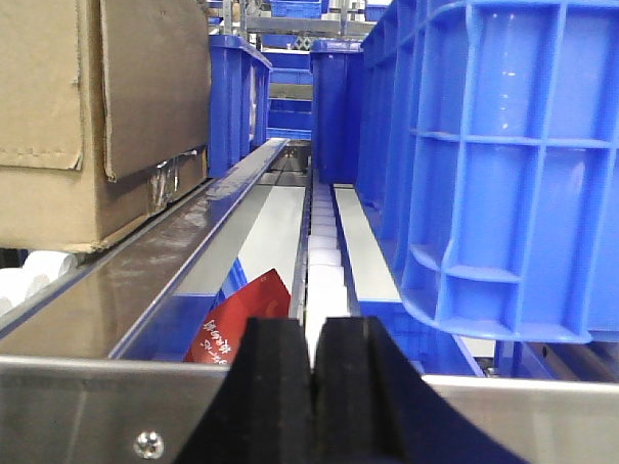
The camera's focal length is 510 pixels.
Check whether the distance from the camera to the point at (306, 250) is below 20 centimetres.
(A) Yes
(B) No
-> B
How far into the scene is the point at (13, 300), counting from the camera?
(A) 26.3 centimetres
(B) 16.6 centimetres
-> A
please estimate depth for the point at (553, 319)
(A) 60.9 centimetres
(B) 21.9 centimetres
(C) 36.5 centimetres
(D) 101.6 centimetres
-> B
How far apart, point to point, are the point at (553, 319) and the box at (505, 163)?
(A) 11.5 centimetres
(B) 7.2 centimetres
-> B
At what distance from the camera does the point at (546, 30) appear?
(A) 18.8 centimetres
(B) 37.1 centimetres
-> A
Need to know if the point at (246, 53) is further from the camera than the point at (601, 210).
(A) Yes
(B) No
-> A
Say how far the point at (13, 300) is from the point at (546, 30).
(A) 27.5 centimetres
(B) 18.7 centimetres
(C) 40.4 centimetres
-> A
